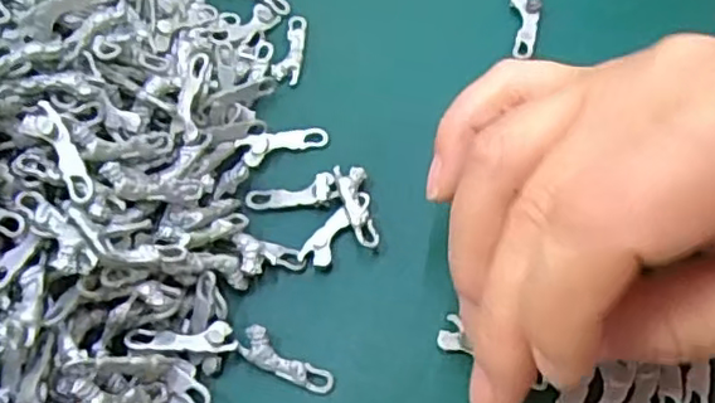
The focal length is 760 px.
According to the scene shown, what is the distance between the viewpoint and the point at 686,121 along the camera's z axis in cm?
14.3

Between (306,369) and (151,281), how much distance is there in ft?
0.16

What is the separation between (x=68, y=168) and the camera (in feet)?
0.65

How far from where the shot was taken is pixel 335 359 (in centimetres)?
21.1

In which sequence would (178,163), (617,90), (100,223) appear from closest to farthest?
(617,90)
(100,223)
(178,163)

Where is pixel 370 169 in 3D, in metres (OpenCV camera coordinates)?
(0.004, -0.010, 0.239)

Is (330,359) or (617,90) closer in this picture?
(617,90)

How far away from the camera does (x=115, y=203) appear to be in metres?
0.20

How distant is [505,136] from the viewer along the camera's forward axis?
0.579 ft

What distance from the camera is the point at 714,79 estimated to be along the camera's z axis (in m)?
0.15

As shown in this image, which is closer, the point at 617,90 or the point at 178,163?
the point at 617,90

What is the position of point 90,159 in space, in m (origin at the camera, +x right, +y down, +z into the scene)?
(-0.070, -0.011, 0.201)

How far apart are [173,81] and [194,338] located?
77 millimetres

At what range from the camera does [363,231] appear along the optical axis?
22.3 centimetres

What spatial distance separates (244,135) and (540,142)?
10.1 centimetres

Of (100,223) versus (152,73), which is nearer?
(100,223)

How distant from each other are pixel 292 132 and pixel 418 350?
0.08m

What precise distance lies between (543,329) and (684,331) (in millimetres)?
35

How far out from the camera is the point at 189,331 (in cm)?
21.0

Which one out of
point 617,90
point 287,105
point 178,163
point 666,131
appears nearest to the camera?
point 666,131

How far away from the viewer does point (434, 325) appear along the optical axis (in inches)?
8.44

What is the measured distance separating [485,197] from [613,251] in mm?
43

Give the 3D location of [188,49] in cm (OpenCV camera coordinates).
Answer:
(-5.3, -4.7, 23.7)
